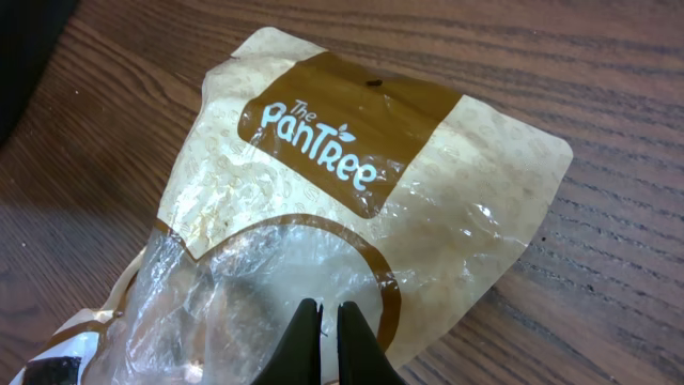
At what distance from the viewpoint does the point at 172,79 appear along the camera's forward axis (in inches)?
8.01

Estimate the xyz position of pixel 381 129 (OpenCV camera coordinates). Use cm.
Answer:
(1.6, -2.2, 12.8)

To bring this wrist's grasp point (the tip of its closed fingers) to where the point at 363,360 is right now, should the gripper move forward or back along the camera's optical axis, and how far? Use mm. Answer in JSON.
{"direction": "back", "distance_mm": 32}

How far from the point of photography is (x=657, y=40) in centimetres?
12.3

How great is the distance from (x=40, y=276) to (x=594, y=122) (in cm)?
30.3

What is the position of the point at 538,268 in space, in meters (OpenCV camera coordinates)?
(0.071, 0.028, 0.123)

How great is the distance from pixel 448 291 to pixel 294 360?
6.7 centimetres

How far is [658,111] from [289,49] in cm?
15.2

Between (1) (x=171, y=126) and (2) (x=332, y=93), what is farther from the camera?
(1) (x=171, y=126)

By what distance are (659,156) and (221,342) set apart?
167 millimetres

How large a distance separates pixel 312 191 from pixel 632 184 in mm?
111

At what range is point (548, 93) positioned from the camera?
132 mm

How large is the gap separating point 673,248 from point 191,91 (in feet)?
0.731

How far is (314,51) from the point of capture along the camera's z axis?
16.7 centimetres

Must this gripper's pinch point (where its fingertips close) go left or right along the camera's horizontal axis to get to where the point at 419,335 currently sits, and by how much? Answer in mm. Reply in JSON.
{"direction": "right", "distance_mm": 27}

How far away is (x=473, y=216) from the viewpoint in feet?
0.368

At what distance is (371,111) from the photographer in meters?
0.132

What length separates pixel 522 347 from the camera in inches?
4.72

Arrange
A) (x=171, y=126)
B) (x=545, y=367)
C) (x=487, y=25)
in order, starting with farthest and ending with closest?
(x=171, y=126), (x=487, y=25), (x=545, y=367)

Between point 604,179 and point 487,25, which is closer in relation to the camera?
point 604,179

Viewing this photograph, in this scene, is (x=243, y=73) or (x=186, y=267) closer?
(x=186, y=267)

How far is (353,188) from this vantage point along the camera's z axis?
0.411ft

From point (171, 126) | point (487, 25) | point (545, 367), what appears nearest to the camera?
point (545, 367)

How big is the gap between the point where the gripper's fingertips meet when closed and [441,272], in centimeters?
4.0

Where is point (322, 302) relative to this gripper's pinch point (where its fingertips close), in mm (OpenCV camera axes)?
(-6, 5, 29)

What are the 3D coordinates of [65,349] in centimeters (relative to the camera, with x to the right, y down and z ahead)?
(-12.4, 7.2, 15.6)

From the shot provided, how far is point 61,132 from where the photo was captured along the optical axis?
0.231 m
